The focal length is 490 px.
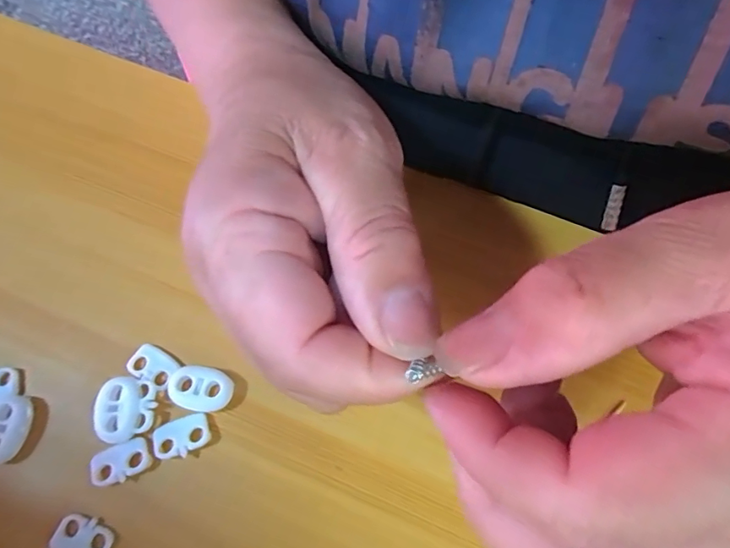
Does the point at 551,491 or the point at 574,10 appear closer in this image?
the point at 551,491

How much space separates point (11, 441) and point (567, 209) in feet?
0.716

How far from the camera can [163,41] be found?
1014mm

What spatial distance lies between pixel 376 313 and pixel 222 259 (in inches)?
1.44

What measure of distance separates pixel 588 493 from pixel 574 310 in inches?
1.28

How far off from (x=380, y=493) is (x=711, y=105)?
15.6cm

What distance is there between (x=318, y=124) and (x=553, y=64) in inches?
2.98

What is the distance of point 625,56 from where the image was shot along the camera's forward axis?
0.457 ft

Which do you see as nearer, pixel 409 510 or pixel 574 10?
pixel 574 10

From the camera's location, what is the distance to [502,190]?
197mm

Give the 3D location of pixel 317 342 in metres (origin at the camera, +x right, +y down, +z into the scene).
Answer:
(-0.010, 0.015, 0.108)

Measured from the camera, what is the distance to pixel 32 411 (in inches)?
6.90

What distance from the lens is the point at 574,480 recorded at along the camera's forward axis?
0.275 ft

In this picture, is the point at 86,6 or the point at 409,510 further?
the point at 86,6

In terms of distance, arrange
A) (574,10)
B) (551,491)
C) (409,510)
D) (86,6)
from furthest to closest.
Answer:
(86,6)
(409,510)
(574,10)
(551,491)

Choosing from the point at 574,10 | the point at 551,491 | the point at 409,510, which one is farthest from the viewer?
the point at 409,510

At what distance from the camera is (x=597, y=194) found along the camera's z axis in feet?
0.615

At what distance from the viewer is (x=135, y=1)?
1.061 metres

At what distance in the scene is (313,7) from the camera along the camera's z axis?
0.178 m

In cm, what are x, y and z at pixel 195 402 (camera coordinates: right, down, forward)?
(-5.9, 4.5, 17.3)

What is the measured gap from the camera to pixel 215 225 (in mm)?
113

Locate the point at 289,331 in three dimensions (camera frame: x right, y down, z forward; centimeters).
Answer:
(-1.6, 1.3, 10.6)

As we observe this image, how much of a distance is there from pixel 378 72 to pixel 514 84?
0.164ft
